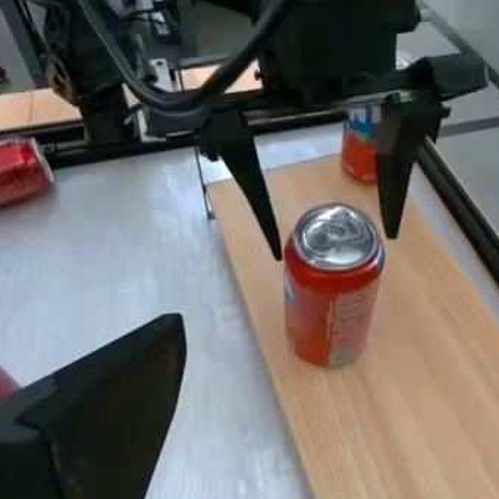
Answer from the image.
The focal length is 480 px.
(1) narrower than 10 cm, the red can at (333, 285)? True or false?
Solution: True
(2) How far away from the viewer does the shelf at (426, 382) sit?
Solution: Around 36.6 cm
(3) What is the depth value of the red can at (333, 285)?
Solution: Around 28.7 cm
